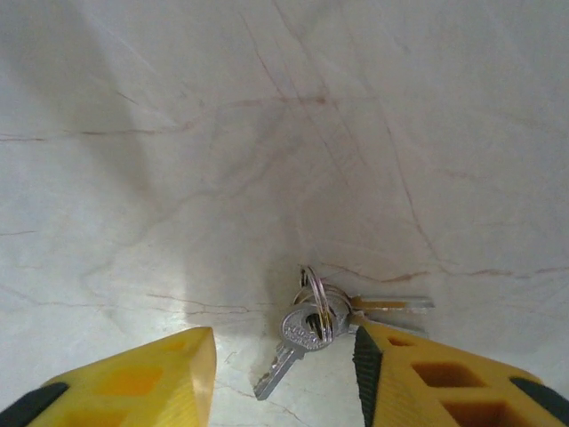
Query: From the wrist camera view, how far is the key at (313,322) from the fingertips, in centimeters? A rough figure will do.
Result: about 1 centimeter
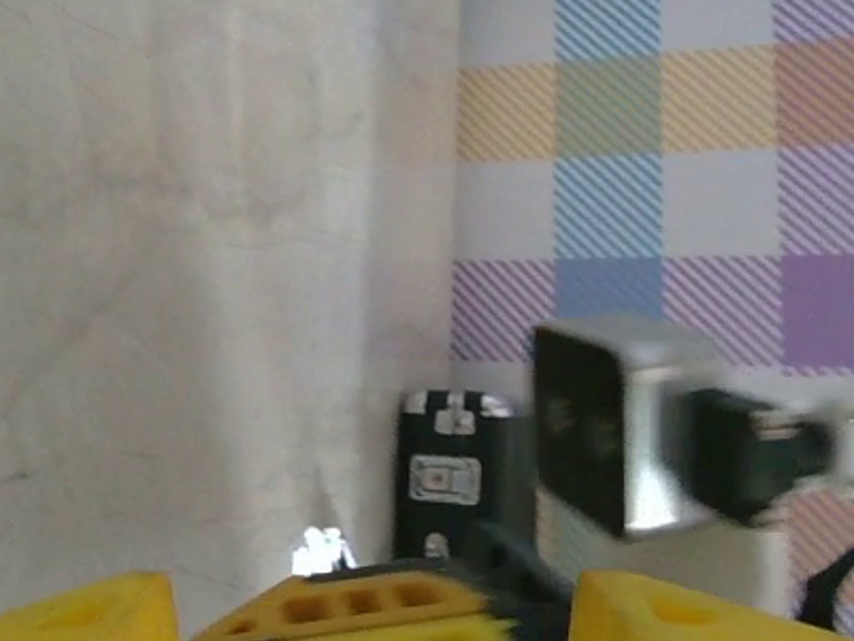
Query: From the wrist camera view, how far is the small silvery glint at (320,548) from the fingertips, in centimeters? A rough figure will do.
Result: about 31 centimeters
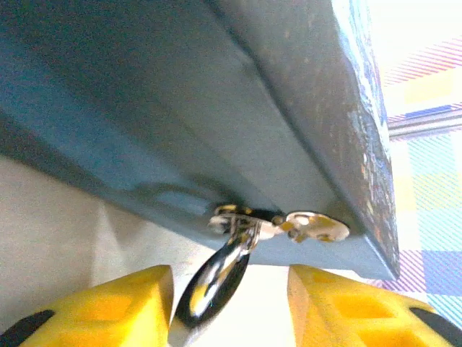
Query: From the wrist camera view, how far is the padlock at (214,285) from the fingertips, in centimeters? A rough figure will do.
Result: about 2 centimeters
